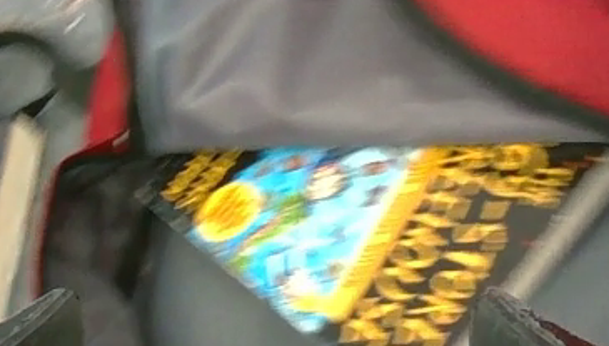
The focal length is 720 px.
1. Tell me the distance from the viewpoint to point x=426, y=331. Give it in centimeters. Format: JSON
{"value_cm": 27.0}
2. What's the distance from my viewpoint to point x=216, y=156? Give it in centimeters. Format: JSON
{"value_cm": 37.6}
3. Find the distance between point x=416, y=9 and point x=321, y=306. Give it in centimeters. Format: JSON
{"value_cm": 12.4}
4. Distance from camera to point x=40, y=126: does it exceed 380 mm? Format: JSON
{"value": true}
